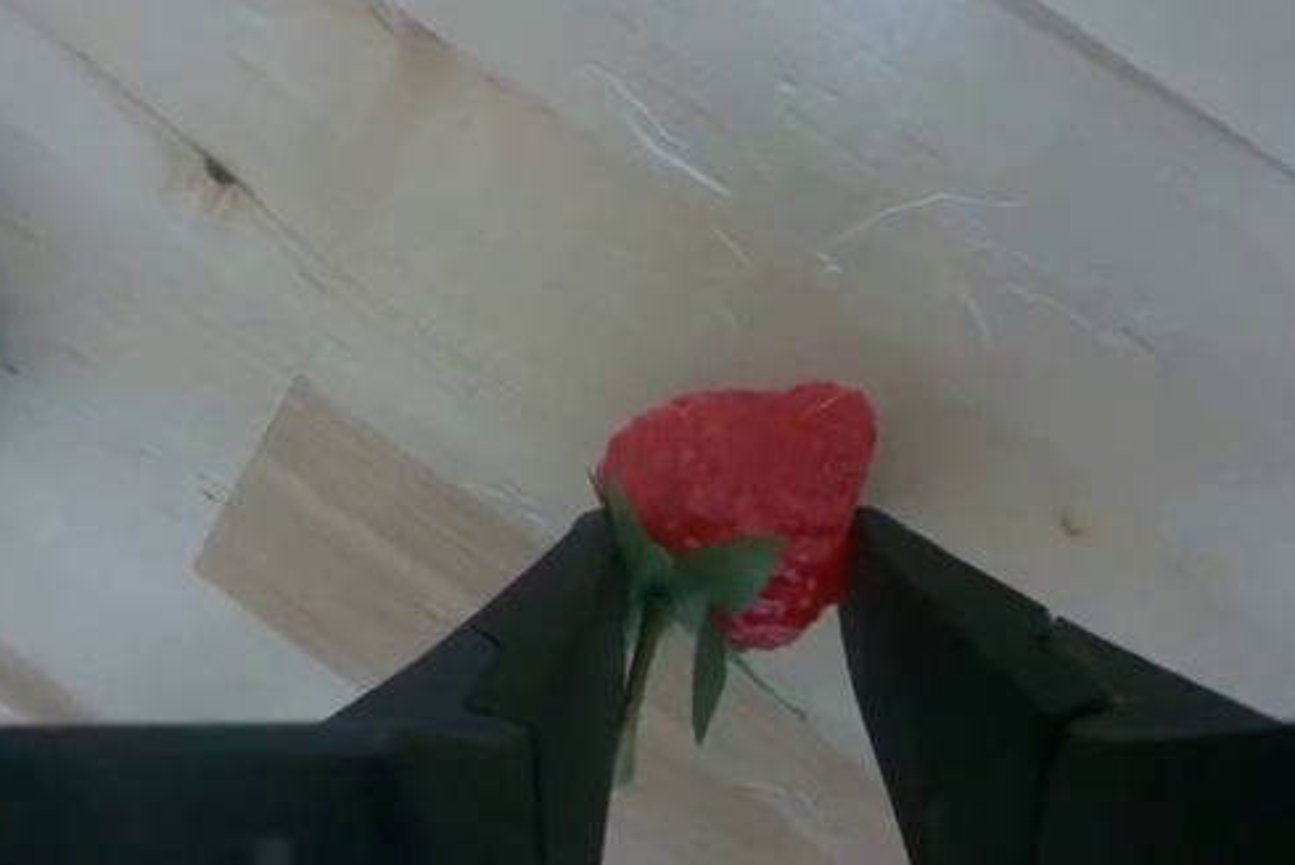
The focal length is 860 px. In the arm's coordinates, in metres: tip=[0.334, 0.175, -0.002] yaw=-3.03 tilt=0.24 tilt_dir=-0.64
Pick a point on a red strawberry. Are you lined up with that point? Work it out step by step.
Red strawberry: pixel (746, 501)
Going straight down, the gripper lands at: (733, 539)
Gap right in the picture: about 0.002 m
Gap up in the picture: about 0.010 m
Picture right, in the arm's axes = (cos(yaw), sin(yaw)) = (cos(-3.03), sin(-3.03)) = (-0.994, -0.111)
Picture up, in the arm's axes = (-sin(yaw), cos(yaw)) = (0.111, -0.994)
Move = gap right * picture right + gap up * picture up = 0.002 * (-0.994, -0.111) + 0.010 * (0.111, -0.994) = (-0.001, -0.010) m
New position = tip + move = (0.334, 0.175) + (-0.001, -0.010) = (0.333, 0.165) m
Distance to move = sqrt((-0.001)^2 + (-0.010)^2) = 0.010 m
Lined up (within 0.02 m)? 0.010 < 0.02, so yes
